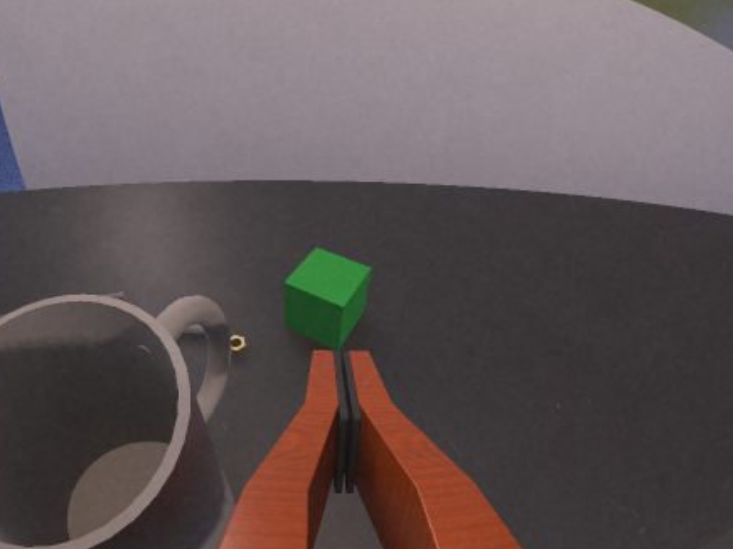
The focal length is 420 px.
The nut @ [238, 349] sits 21.8cm from the camera.
The z-distance from the camera to the mug @ [86, 445] is 14.7cm.
The camera sees the cube @ [326, 297] at a depth of 21.4cm.
